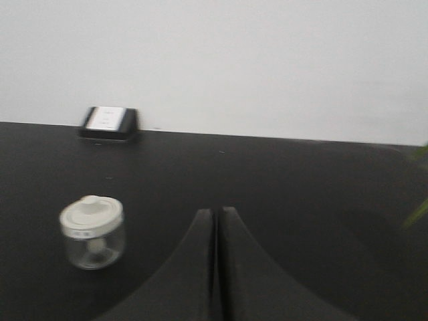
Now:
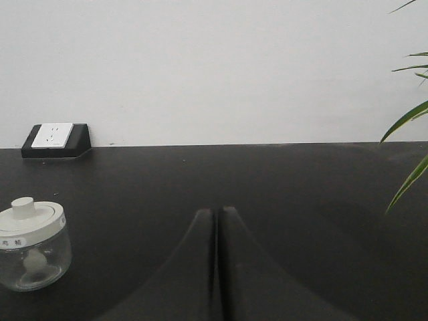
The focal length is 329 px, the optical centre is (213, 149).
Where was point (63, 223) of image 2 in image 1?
[122, 219]
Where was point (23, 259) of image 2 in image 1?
[89, 246]
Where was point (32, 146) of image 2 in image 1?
[89, 127]
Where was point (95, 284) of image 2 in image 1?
[144, 269]
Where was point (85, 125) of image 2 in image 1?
[135, 110]
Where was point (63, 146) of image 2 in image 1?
[116, 130]
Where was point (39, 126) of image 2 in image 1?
[95, 108]
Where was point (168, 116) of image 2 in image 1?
[210, 106]
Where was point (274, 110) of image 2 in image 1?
[313, 107]
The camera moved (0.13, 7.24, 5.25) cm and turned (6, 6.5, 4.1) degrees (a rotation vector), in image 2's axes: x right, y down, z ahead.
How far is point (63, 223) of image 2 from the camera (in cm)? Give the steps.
Same point in image 1: (122, 219)
Lens distortion: small
Without the rotation = (122, 219) rotated by (-6, -6.5, -4.1) degrees = (84, 268)
Parallax in y = 268 - 223 = 45 px
Pixels from centre = 268 - 149 = 119 px
Depth = (focal length * move down - pixels from centre * move ahead) / parallax = (329 * 7.24 - 119 * 5.25) / 45 = (2381.96 - 624.75) / 45 = 1757.21 / 45 = 39.0 cm
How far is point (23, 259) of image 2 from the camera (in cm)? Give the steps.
Same point in image 1: (89, 246)
Lens distortion: small
Without the rotation = (89, 246) rotated by (-6, -6.5, -4.1) degrees = (48, 302)
Parallax in y = 302 - 259 = 43 px
Pixels from centre = 302 - 149 = 153 px
Depth = (focal length * move down - pixels from centre * move ahead) / parallax = (329 * 7.24 - 153 * 5.25) / 43 = (2381.96 - 803.25) / 43 = 1578.71 / 43 = 36.7 cm
